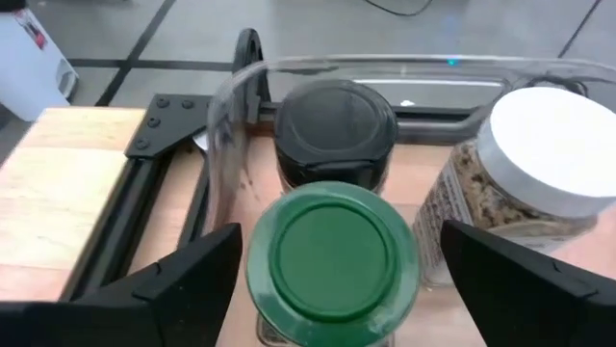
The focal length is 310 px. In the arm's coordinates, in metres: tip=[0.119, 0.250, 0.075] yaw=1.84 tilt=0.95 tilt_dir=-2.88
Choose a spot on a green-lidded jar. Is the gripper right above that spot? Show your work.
Green-lidded jar: pixel (332, 254)
Spot straight below the gripper: (339, 231)
Error right in the picture ~ -0.005 m
Error up in the picture ~ -0.017 m
Picture right, in the arm's axes = (cos(yaw), sin(yaw)) = (cos(1.84), sin(1.84)) = (-0.266, 0.964)
Picture up, in the arm's axes = (-sin(yaw), cos(yaw)) = (-0.964, -0.266)
Move = error right * picture right + error up * picture up = -0.005 * (-0.266, 0.964) + (-0.017) * (-0.964, -0.266) = (0.018, 0.000) m
Goal = tip + move = (0.119, 0.250) + (0.018, 0.000) = (0.137, 0.250) m
Length of the move = sqrt(0.018**2 + 0.000**2) = 0.018 m
Lined up (within 0.02 m)? 0.018 < 0.02, so yes
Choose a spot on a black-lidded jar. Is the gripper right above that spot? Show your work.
Black-lidded jar: pixel (336, 126)
Spot straight below the gripper: (339, 231)
Error right in the picture ~ -0.002 m
Error up in the picture ~ 0.027 m
Picture right, in the arm's axes = (cos(yaw), sin(yaw)) = (cos(1.84), sin(1.84)) = (-0.266, 0.964)
Picture up, in the arm's axes = (-sin(yaw), cos(yaw)) = (-0.964, -0.266)
Move = error right * picture right + error up * picture up = -0.002 * (-0.266, 0.964) + 0.027 * (-0.964, -0.266) = (-0.025, -0.009) m
Goal = tip + move = (0.119, 0.250) + (-0.025, -0.009) = (0.094, 0.241) m
Length of the move = sqrt((-0.025)**2 + (-0.009)**2) = 0.027 m
Lined up (within 0.02 m)? 0.027 >= 0.02, so no
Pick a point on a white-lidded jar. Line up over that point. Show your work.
White-lidded jar: pixel (557, 159)
Spot straight below the gripper: (339, 231)
Error right in the picture ~ 0.066 m
Error up in the picture ~ 0.012 m
Picture right, in the arm's axes = (cos(yaw), sin(yaw)) = (cos(1.84), sin(1.84)) = (-0.266, 0.964)
Picture up, in the arm's axes = (-sin(yaw), cos(yaw)) = (-0.964, -0.266)
Move = error right * picture right + error up * picture up = 0.066 * (-0.266, 0.964) + 0.012 * (-0.964, -0.266) = (-0.029, 0.060) m
Goal = tip + move = (0.119, 0.250) + (-0.029, 0.060) = (0.090, 0.310) m
Length of the move = sqrt((-0.029)**2 + 0.060**2) = 0.067 m
Lined up before moving (within 0.02 m)? 0.067 >= 0.02, so no
